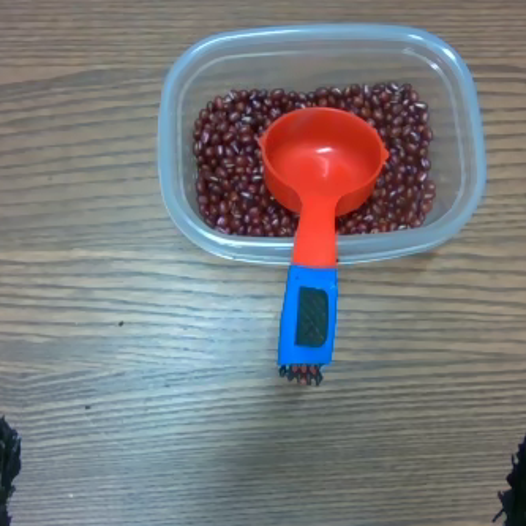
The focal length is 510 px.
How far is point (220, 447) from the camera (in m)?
0.294
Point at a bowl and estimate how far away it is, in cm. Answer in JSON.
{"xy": [304, 57], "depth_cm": 27.0}
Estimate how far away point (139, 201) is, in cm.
31.7
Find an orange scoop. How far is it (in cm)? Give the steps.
Pixel: (323, 146)
Opposite edges: (263, 159), (359, 206)
Size in the image = sqrt((359 - 263)^2 + (206 - 159)^2) = 107 px
Actual size: about 5.8 cm
Depth = focal length * actual size / size in the image = 510 * 5.8 / 107 = 27.6 cm
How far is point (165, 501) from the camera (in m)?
0.289
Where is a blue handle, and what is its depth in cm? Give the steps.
Pixel: (308, 305)
Opposite edges: (305, 364), (312, 268)
Size in the image = sqrt((312 - 305)^2 + (364 - 268)^2) = 96 px
Actual size: about 4.3 cm
Depth = focal length * actual size / size in the image = 510 * 4.3 / 96 = 22.8 cm
